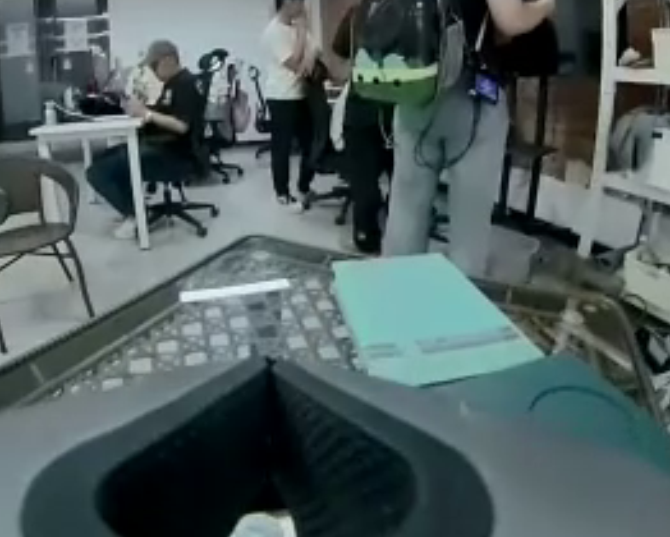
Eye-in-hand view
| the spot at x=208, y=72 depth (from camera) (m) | 2.02 |
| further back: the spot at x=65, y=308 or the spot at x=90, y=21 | spot at x=90, y=21 |
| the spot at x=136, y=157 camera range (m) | 1.79 |
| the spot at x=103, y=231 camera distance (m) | 2.23 |
